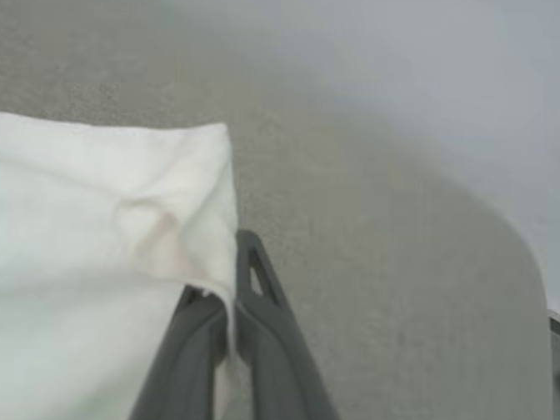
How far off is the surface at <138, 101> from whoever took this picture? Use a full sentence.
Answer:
The camera depth at the surface at <138, 101> is 24.8 centimeters.
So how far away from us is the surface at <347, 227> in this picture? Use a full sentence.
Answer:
By my estimate, the surface at <347, 227> is 28.6 centimeters from the camera.
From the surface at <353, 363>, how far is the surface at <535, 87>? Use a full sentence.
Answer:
As the crow flies, the surface at <353, 363> to the surface at <535, 87> is 37.1 centimeters.
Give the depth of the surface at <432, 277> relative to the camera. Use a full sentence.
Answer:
Measured from the camera, the surface at <432, 277> is 30.8 centimeters away.
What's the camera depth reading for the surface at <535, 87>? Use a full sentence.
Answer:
The surface at <535, 87> appears at a camera distance of 45.2 centimeters.
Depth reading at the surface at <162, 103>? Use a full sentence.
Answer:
The surface at <162, 103> appears at a camera distance of 25.6 centimeters.
